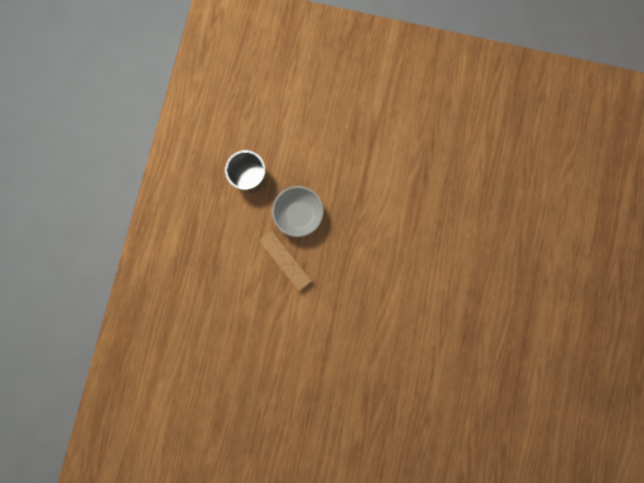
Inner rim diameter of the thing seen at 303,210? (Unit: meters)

0.08

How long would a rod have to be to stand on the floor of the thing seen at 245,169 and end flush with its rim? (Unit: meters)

0.05

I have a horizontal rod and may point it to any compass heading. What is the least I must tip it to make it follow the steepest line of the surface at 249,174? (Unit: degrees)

0

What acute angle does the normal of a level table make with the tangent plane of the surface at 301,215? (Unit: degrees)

90

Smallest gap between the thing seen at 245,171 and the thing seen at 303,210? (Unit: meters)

0.03

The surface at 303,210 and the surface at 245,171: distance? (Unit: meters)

0.12

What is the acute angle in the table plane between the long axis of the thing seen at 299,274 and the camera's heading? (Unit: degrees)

37

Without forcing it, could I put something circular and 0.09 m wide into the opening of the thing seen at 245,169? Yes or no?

no

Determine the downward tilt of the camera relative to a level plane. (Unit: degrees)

85

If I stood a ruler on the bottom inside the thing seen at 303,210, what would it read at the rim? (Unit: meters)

0.03

